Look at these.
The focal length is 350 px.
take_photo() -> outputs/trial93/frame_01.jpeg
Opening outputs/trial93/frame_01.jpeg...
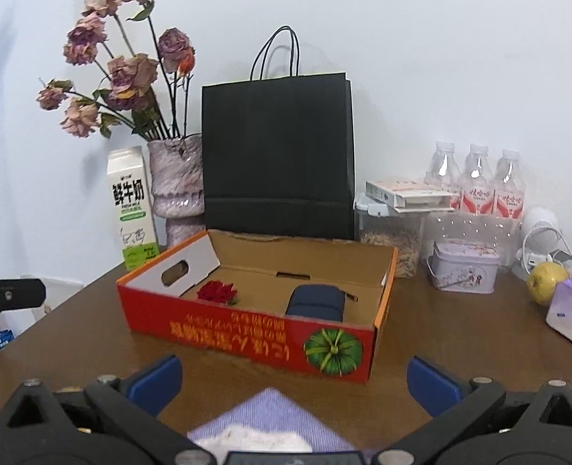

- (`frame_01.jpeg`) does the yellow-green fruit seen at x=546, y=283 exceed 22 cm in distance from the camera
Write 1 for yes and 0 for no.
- 1
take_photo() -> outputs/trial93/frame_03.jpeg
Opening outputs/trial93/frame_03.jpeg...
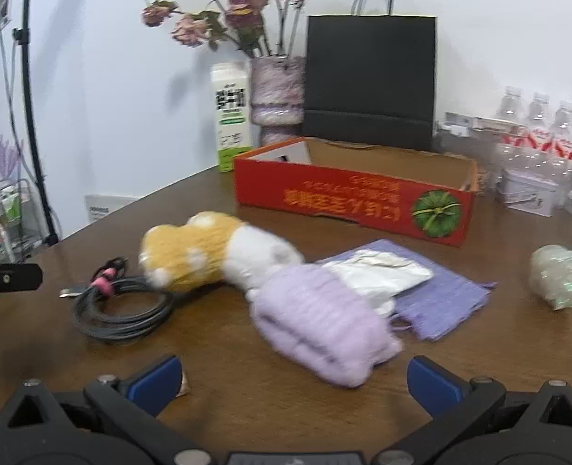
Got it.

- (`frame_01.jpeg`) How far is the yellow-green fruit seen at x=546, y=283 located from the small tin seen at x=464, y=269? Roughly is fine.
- roughly 13 cm
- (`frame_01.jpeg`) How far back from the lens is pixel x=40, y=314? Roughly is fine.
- It's roughly 106 cm from the lens.
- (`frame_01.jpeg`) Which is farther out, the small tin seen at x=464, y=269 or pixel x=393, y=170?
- The more distant is pixel x=393, y=170.
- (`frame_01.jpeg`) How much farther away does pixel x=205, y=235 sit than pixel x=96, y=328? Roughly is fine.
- About 16 cm further away.
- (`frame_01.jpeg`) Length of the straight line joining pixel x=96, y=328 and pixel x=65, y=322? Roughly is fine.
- It's about 7 cm.
